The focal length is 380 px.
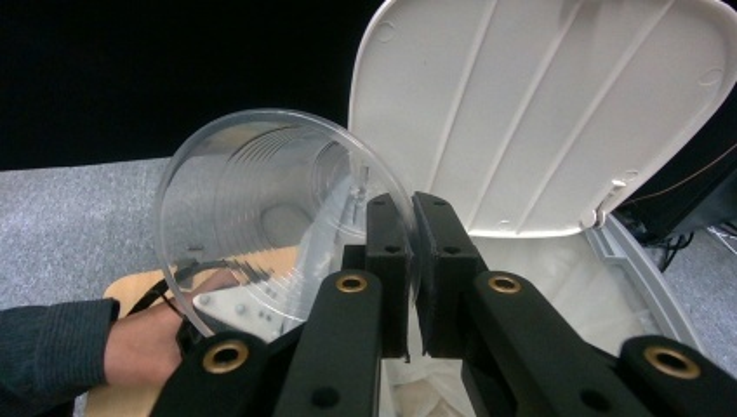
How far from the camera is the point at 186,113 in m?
1.13

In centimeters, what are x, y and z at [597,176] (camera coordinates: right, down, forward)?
(12.8, -1.8, 21.0)

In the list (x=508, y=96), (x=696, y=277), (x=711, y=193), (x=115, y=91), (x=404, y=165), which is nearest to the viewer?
(x=508, y=96)

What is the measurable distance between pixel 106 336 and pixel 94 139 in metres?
1.02

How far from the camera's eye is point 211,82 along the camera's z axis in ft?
3.53

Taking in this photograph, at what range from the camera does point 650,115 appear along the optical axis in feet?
0.59

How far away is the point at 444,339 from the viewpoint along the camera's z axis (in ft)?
0.27

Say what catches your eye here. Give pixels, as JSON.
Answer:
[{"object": "clear ribbed plastic cup", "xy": [261, 209]}]

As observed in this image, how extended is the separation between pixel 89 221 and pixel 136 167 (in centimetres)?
28.3

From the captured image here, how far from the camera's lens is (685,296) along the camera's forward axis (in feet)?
4.28

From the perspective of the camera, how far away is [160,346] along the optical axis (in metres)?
0.32

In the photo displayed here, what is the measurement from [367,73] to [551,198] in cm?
13.5

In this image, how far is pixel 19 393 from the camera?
0.954ft

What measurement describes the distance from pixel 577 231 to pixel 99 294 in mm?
1226

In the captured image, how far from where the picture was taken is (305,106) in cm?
122.1

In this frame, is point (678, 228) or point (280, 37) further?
point (678, 228)

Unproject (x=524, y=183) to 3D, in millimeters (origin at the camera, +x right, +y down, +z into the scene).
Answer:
(90, -14, 216)

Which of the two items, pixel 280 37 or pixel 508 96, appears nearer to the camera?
pixel 508 96
